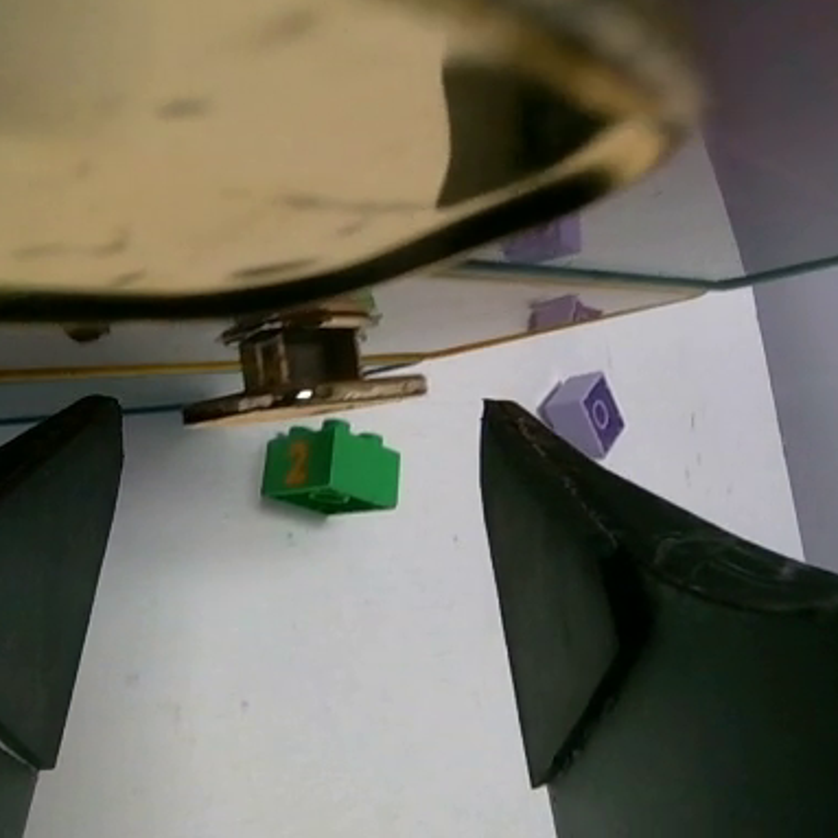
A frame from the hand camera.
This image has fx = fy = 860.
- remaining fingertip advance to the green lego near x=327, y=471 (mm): 50
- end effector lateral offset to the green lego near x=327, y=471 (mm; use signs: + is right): 5
